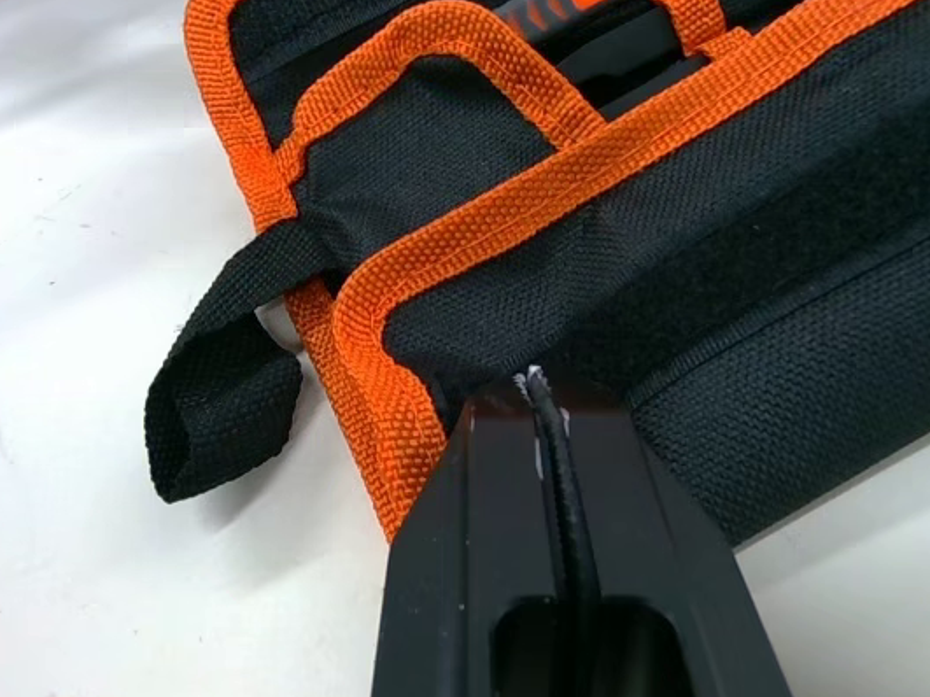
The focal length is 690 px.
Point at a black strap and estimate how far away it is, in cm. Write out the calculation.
Position in the image: (221, 403)
Edge pixels: (174, 345), (299, 379)
Span in pixels = √((299 − 174)² + (379 − 345)²) = 130 px
Real span ≈ 2.0 cm
Distance = focal length × real span / span in pixels = 690 × 2.0 / 130 = 10.6 cm
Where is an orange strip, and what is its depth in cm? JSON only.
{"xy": [508, 216], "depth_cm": 11.0}
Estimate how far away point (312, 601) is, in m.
0.09
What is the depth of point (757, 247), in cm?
9.9
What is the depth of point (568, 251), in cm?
10.7
